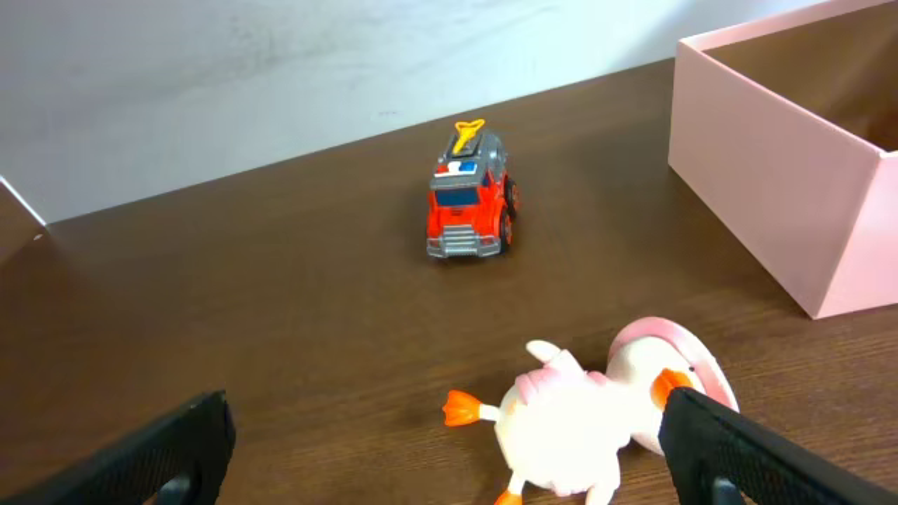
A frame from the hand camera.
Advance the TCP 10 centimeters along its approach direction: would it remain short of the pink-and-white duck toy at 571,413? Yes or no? No.
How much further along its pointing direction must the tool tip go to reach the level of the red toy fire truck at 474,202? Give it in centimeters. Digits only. 23.7
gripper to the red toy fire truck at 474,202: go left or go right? right
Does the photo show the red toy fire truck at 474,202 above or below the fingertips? Above.
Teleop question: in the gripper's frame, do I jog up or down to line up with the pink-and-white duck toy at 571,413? down
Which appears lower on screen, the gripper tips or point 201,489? Point 201,489.
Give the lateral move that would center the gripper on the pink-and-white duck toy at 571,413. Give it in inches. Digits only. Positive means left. -2.0
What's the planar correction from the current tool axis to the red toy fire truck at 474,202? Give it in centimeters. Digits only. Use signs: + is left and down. -1.8, 3.8
